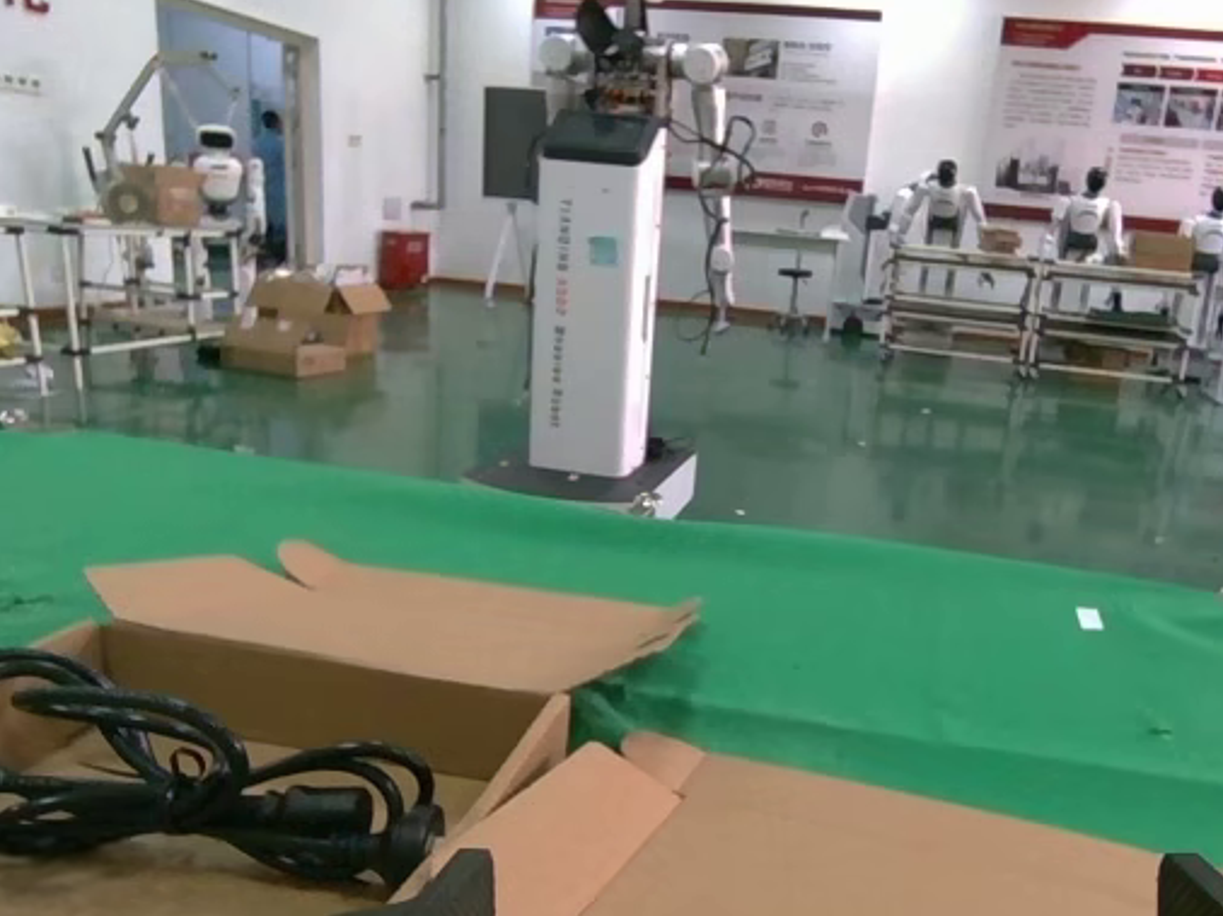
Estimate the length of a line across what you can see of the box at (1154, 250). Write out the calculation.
True size ≈ 37.5 cm
Edges: (1128, 247), (1193, 256)
Apparent size = √((1193 − 1128)² + (256 − 247)²) = 66 px
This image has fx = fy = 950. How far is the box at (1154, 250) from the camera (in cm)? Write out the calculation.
Depth = focal length × true size / apparent size = 950 × 37.5 / 66 = 539.8 cm
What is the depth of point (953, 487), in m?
3.808
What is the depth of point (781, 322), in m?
6.685
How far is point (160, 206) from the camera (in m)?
4.490
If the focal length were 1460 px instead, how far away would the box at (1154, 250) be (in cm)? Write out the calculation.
Depth = focal length × true size / apparent size = 1460 × 37.5 / 66 = 829.5 cm
